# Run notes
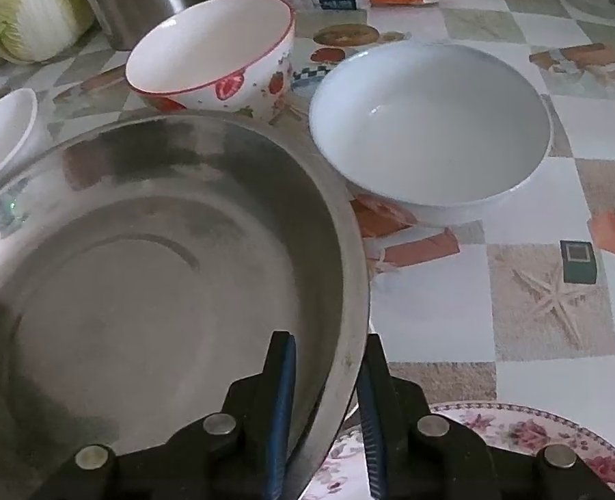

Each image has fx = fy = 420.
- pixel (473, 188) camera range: 7.3 in
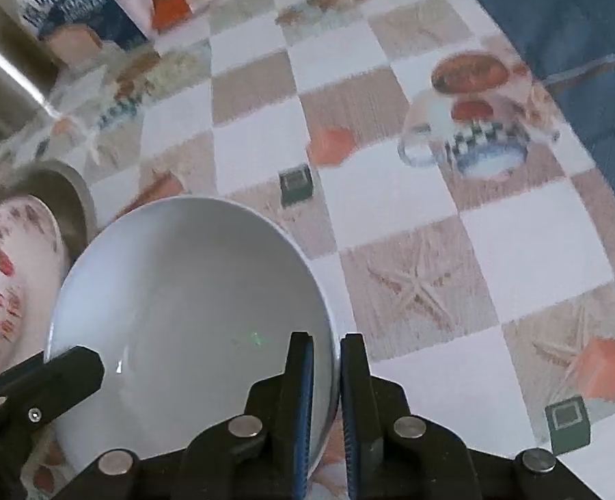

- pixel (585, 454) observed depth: 5.6 in
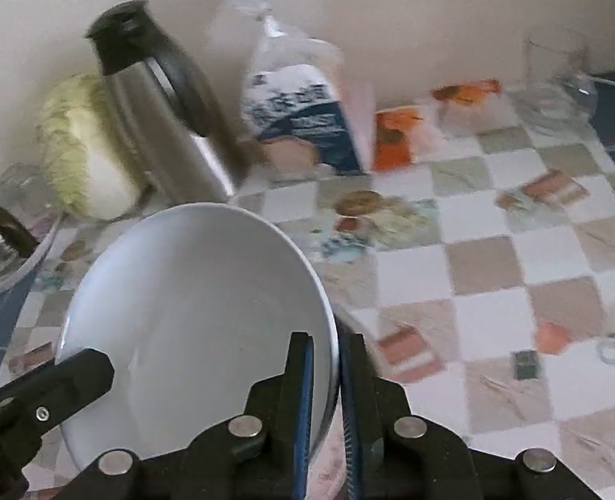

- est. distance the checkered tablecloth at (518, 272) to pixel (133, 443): 12.9 in
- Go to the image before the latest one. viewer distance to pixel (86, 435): 5.2 in
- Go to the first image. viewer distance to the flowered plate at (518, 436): 5.3 in
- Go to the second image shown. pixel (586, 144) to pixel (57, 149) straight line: 17.5 in
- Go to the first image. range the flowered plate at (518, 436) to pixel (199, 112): 8.0 in
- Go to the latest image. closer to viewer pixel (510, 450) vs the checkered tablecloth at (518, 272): pixel (510, 450)
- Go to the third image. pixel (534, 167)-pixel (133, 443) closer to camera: pixel (133, 443)
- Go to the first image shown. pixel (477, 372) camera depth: 6.6 in
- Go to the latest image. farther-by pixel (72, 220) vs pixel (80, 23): 5.3 in
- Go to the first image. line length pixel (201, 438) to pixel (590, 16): 17.6 in
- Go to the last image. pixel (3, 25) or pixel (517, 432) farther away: pixel (3, 25)
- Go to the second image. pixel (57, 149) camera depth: 14.1 in
